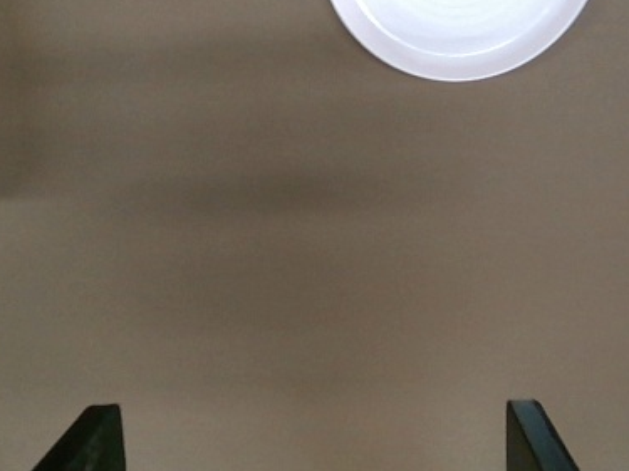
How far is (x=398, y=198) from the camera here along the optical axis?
1.625ft

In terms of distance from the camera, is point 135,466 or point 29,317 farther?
point 135,466

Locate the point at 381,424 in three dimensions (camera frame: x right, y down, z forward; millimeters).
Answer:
(60, 165, 581)

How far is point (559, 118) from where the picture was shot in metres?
0.451

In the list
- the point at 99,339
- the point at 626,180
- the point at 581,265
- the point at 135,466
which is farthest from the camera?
the point at 135,466

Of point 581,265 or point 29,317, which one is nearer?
point 581,265

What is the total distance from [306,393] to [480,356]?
0.506 ft

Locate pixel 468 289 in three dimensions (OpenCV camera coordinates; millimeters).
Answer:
(123, 42, 516)

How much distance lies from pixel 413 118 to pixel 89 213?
0.898ft

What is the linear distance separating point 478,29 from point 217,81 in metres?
0.194

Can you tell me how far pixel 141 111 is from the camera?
49.8 centimetres

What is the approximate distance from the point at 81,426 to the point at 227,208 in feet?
1.252

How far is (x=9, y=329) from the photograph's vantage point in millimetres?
600

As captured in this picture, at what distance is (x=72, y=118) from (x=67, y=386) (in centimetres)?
25.3

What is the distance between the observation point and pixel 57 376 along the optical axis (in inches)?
24.11

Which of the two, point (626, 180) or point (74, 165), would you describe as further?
point (74, 165)

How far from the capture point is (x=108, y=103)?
50.0cm

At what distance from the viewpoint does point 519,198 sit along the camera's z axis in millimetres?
480

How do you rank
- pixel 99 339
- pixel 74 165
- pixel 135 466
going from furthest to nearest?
pixel 135 466 > pixel 99 339 > pixel 74 165

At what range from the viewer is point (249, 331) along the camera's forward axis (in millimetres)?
563

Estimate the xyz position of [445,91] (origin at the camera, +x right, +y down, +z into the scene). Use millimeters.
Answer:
(95, -104, 457)

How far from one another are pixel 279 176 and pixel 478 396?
0.252 m

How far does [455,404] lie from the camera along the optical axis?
0.562m
